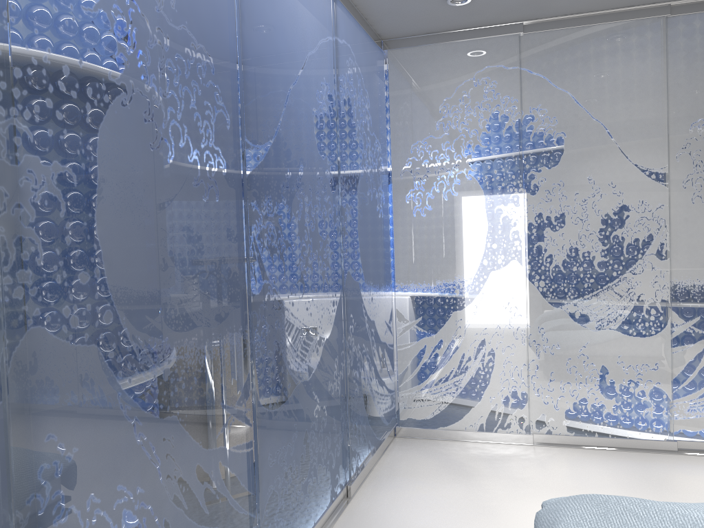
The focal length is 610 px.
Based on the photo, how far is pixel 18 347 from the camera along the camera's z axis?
4.16 feet

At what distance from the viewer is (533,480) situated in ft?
11.2

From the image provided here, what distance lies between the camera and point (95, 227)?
1498 mm

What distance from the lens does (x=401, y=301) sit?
422 centimetres

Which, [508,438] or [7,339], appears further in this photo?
[508,438]

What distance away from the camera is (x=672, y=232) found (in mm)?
3750

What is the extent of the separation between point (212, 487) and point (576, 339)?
2712mm

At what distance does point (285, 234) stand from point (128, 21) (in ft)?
3.66

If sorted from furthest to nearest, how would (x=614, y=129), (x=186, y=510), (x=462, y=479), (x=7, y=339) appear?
(x=614, y=129)
(x=462, y=479)
(x=186, y=510)
(x=7, y=339)

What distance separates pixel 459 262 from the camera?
161 inches

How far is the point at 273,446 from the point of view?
7.88 feet

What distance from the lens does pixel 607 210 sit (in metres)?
3.83

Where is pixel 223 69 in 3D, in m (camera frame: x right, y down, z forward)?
(-0.45, -0.68, 2.13)

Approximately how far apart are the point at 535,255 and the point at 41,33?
3.26m

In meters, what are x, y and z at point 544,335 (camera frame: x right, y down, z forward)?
(1.25, 0.46, 3.98)

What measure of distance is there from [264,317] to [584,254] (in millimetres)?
2394

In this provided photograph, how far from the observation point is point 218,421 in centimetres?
205

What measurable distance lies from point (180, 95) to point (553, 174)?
2737 mm

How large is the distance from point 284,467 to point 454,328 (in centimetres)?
193

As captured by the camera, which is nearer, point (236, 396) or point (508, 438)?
point (236, 396)

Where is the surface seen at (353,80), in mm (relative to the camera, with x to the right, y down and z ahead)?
(6, -1054, 3493)

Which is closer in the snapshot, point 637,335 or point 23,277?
point 23,277

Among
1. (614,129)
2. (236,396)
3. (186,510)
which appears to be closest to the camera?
(186,510)
